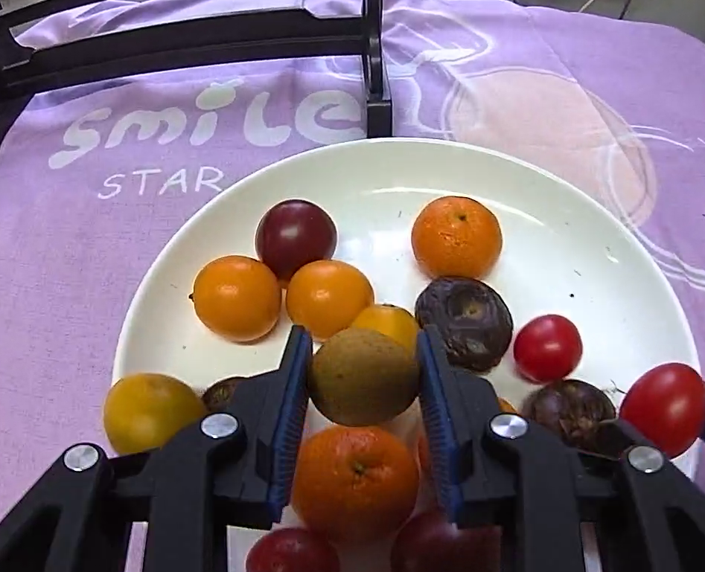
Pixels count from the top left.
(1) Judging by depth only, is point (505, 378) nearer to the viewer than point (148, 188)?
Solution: Yes.
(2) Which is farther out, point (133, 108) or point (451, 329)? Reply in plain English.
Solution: Point (133, 108) is farther.
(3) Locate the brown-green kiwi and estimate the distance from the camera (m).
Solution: (364, 376), 0.107 metres
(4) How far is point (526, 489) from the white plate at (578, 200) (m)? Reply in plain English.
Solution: Somewhere around 0.202 metres.
